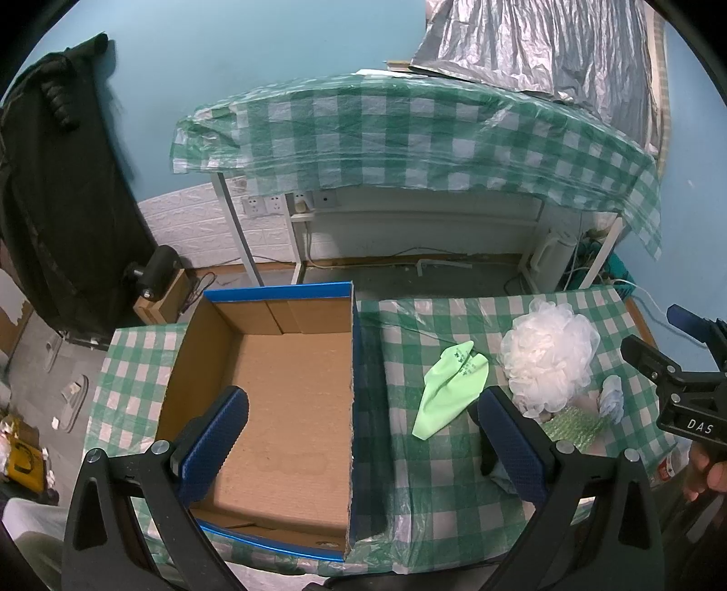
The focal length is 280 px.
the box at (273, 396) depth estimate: 36.9 cm
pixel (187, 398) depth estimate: 29.7 cm
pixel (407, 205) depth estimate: 87.0 cm
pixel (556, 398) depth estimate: 27.3 cm
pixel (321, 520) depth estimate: 25.9 cm
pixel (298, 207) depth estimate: 86.4 cm
